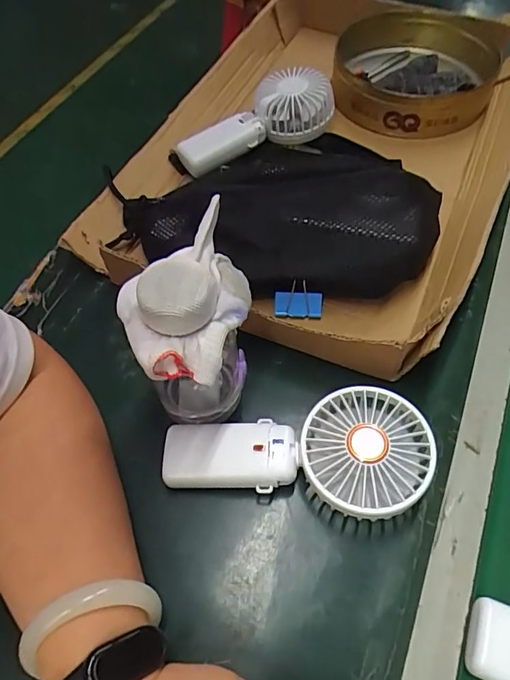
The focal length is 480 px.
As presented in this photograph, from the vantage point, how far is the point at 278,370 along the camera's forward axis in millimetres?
401

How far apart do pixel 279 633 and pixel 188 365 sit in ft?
0.599

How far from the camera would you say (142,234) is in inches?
17.59

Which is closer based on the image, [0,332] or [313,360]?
[0,332]

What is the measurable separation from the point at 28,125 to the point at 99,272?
4.573ft

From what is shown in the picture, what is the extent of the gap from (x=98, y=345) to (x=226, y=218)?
0.157m

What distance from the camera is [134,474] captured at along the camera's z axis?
355mm

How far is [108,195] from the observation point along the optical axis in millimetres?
462

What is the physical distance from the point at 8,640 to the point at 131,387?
0.613ft

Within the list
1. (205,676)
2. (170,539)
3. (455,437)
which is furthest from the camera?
(455,437)

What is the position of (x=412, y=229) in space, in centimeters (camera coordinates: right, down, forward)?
(13.3, -9.4, 40.2)

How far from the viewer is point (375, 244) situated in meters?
0.403

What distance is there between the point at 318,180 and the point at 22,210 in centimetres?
130.9

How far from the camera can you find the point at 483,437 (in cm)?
37.1

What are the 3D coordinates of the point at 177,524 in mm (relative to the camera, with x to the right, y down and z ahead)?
(-55, 130, 335)

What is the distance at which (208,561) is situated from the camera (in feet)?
1.057

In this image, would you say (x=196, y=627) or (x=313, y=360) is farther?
(x=313, y=360)

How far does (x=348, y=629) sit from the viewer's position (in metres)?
0.302

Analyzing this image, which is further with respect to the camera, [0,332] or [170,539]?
[170,539]

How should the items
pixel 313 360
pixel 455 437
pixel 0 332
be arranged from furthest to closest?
1. pixel 313 360
2. pixel 455 437
3. pixel 0 332

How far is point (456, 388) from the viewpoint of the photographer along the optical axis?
1.261 ft

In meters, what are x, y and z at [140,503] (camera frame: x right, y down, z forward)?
(-0.082, 0.117, 0.341)

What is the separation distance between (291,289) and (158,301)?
176 millimetres
